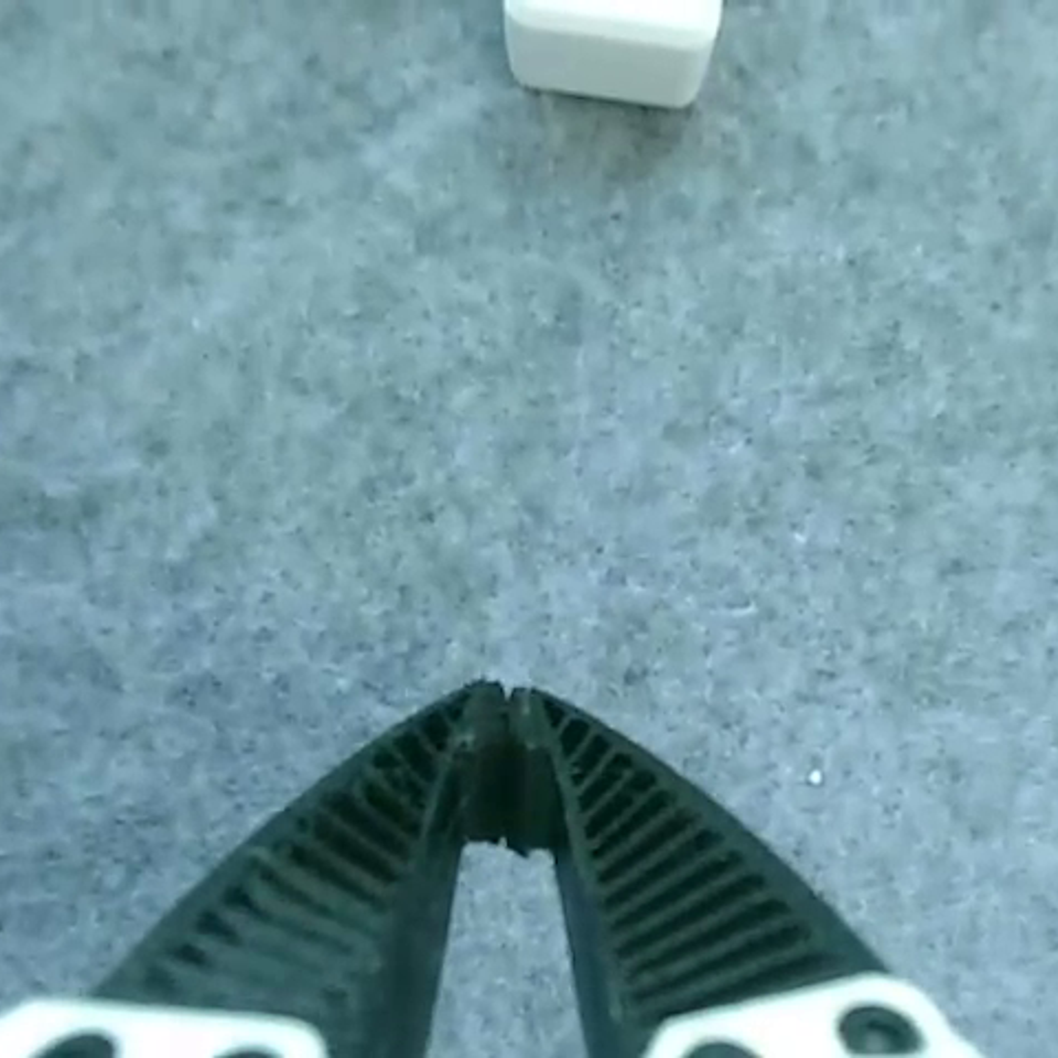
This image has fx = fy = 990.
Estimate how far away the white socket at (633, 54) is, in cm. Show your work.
Physical span ~ 3.9 cm
Edges: (508, 54), (710, 54)
Span in pixels = 710 - 508 = 202 px
Depth = focal length * physical span / span in pixels = 990 * 3.9 / 202 = 19.1 cm
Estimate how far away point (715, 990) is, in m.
0.083
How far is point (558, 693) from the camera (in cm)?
18.9
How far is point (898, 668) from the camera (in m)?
0.191
